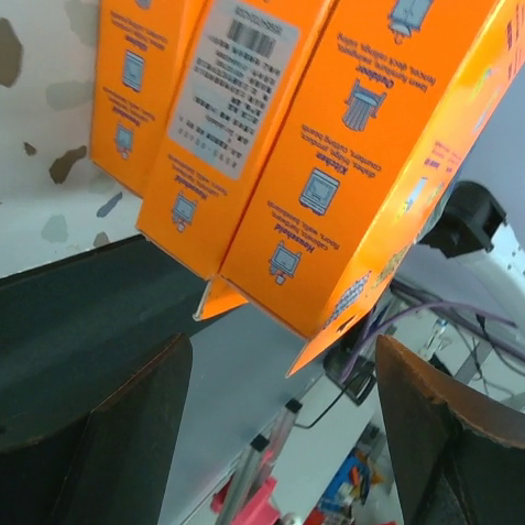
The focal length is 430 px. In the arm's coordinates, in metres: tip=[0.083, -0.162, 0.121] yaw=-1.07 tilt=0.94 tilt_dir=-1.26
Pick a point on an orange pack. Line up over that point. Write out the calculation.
Orange pack: pixel (145, 33)
Where the gripper would land: (217, 293)
Offset right in the picture ≈ 0.040 m (as if seen from straight overhead; perspective puts the point's pixel left of the landing spot)
Offset up in the picture ≈ 0.059 m
Picture right, in the arm's axes = (cos(yaw), sin(yaw)) = (cos(-1.07), sin(-1.07)) = (0.480, -0.877)
Picture up, in the arm's axes = (-sin(yaw), cos(yaw)) = (0.877, 0.480)
Move = offset right × picture right + offset up × picture up = 0.040 × (0.480, -0.877) + 0.059 × (0.877, 0.480) = (0.071, -0.007) m
Goal = tip + move = (0.083, -0.162) + (0.071, -0.007) = (0.154, -0.169) m
Distance to move = √(0.071² + (-0.007)²) = 0.071 m
Already lined up (within 0.02 m)? 0.071 ≥ 0.02, so no
